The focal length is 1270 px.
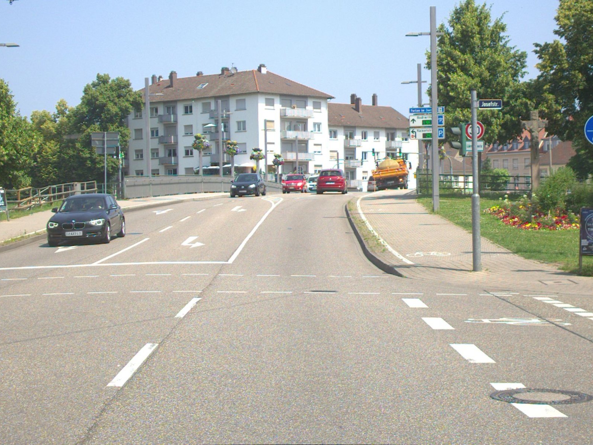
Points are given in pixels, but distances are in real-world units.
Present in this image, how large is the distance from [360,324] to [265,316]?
5.41 ft

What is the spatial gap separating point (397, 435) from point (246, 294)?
12.0m

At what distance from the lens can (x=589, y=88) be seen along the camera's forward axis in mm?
59572

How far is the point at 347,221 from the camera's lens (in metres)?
46.3

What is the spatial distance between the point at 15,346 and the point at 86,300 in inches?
229

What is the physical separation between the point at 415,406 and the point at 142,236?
101 ft

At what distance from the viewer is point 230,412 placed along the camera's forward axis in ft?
30.5

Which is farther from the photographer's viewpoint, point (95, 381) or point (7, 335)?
point (7, 335)

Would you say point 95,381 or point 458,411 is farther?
point 95,381

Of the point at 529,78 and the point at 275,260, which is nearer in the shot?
the point at 275,260

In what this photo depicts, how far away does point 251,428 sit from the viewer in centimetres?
870

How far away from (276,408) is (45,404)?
1784 mm

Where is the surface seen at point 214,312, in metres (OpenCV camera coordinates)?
(-1.12, 1.22, 17.37)

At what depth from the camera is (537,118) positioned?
57.6 m

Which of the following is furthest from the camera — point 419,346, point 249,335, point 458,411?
point 249,335

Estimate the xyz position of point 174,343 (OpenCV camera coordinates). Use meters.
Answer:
(-1.32, 1.30, 13.76)

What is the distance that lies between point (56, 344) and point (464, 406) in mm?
5590

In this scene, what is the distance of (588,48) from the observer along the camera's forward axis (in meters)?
57.2

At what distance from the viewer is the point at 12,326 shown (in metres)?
15.7

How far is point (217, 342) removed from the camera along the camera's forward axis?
45.4 ft

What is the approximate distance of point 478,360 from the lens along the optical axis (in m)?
12.4

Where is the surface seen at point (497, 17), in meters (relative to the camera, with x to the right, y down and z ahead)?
(9.29, -9.41, 58.70)

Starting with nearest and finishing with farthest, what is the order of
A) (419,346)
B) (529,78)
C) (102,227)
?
(419,346) < (102,227) < (529,78)
